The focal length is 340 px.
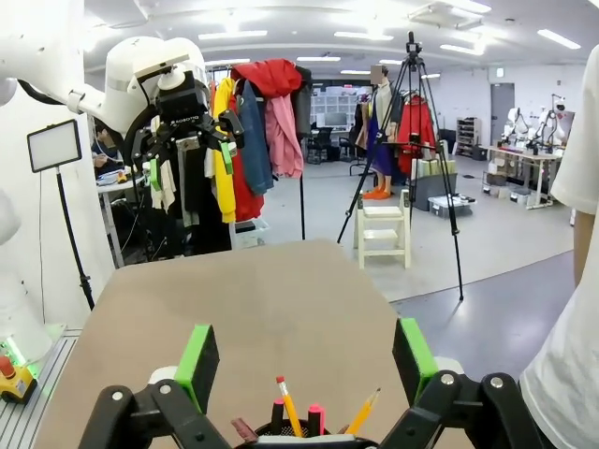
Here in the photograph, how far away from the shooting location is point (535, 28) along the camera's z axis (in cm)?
362.1

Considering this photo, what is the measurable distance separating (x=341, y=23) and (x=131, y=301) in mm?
5093

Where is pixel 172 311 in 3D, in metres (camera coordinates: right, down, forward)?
(-0.251, 0.155, 0.630)

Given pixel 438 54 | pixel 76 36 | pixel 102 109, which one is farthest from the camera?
pixel 438 54

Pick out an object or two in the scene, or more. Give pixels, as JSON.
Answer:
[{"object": "tripod", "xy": [414, 139]}]

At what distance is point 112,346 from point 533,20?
571.6cm

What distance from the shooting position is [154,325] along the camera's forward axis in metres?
0.586

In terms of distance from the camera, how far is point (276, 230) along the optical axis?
3524 millimetres

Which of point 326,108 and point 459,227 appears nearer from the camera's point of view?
point 459,227

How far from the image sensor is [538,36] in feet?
12.795

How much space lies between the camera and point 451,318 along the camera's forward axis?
2037mm

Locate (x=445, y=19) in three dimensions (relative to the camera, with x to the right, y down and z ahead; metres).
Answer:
(2.150, -3.174, 4.019)

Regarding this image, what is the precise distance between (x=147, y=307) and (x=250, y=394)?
1.092 ft

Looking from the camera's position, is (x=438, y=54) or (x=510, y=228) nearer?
(x=510, y=228)

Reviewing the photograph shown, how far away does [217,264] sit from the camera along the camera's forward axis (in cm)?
82.3

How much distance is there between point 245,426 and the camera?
258 millimetres

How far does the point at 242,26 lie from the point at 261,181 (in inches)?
149.82

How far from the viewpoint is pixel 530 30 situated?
147.24 inches
